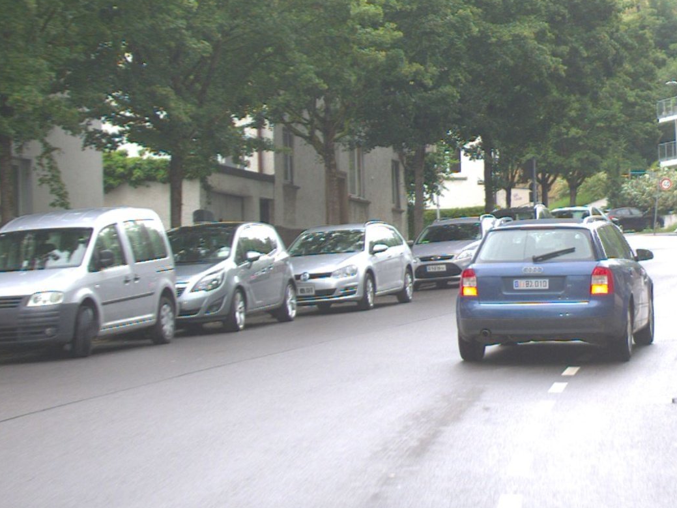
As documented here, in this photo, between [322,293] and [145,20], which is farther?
[322,293]

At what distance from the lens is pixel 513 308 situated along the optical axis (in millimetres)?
21141

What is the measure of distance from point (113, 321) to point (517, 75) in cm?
3302

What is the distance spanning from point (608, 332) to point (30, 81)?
37.6 feet

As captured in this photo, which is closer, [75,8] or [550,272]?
[550,272]

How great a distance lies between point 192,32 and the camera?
34604 millimetres

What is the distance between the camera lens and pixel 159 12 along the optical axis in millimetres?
34582

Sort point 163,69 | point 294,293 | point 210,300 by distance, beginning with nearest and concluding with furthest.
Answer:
1. point 210,300
2. point 294,293
3. point 163,69

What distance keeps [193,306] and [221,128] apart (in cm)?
1067

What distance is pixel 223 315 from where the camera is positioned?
31763 millimetres

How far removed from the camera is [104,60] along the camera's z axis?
3481cm

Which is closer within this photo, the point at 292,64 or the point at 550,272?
the point at 550,272

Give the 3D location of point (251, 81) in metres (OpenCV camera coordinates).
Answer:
(-1.55, -3.06, 40.07)

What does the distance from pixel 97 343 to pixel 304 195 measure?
1124 inches

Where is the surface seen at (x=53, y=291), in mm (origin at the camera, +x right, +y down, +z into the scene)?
(-3346, 437, 26388)

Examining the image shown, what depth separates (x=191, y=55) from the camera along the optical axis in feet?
123

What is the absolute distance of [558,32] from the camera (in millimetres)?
57100

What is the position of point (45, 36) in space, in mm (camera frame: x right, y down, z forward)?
(-4022, -2962, 30845)

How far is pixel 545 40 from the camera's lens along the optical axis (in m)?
54.5

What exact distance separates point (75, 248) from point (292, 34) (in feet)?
36.1

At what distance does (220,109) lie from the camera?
3787 centimetres

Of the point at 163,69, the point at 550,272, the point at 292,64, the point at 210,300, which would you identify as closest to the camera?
the point at 550,272

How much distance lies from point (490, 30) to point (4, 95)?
18438 mm
